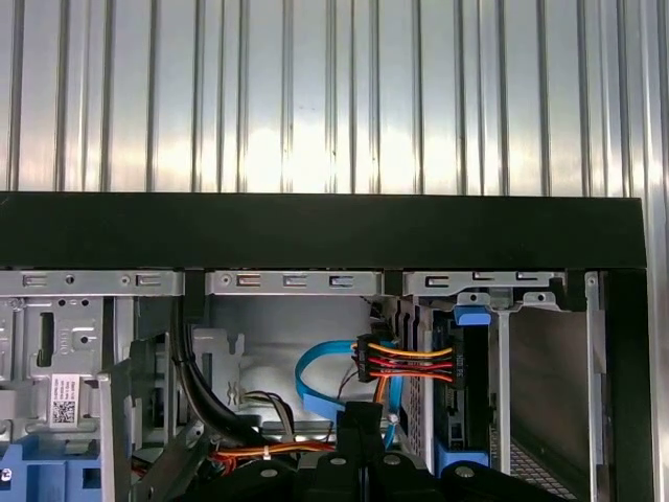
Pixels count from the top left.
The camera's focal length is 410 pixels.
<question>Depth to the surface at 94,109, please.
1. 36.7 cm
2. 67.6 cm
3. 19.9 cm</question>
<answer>1. 36.7 cm</answer>
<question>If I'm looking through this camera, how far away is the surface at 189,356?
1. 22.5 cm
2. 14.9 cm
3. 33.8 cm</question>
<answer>1. 22.5 cm</answer>
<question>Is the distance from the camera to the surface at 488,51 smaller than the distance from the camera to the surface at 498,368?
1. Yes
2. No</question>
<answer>2. No</answer>
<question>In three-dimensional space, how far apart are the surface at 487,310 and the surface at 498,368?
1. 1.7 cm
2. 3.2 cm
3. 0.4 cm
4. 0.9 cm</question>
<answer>2. 3.2 cm</answer>
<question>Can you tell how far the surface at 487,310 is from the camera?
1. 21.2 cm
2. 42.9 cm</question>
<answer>1. 21.2 cm</answer>
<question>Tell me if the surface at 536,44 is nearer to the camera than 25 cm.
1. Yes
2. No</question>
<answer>2. No</answer>
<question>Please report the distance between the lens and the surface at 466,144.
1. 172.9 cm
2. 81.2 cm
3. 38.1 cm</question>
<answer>3. 38.1 cm</answer>
